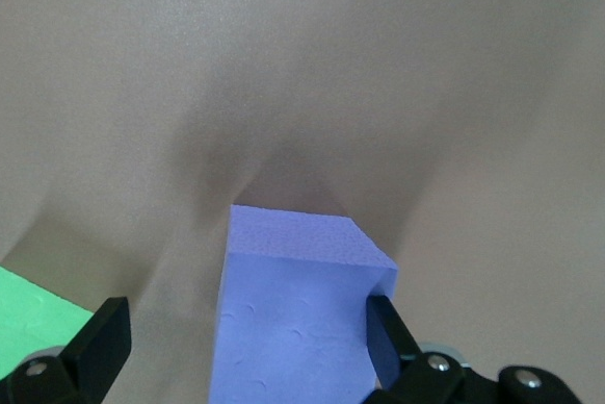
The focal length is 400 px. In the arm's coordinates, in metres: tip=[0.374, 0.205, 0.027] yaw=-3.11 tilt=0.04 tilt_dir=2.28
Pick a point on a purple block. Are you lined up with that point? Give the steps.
Purple block: at (293, 310)
Spot straight below the gripper: (248, 302)
Offset right in the picture ≈ 0.016 m
Offset up in the picture ≈ 0.009 m
Picture right, in the arm's axes = (cos(yaw), sin(yaw)) = (cos(-3.11), sin(-3.11)) = (-1.000, -0.032)
Picture up, in the arm's axes = (-sin(yaw), cos(yaw)) = (0.032, -1.000)
Move = offset right × picture right + offset up × picture up = 0.016 × (-1.000, -0.032) + 0.009 × (0.032, -1.000) = (-0.016, -0.010) m
Target = tip + move = (0.374, 0.205) + (-0.016, -0.010) = (0.358, 0.195) m
Distance to move = √((-0.016)² + (-0.010)²) = 0.019 m
Lined up (within 0.02 m)? 0.019 < 0.02, so yes
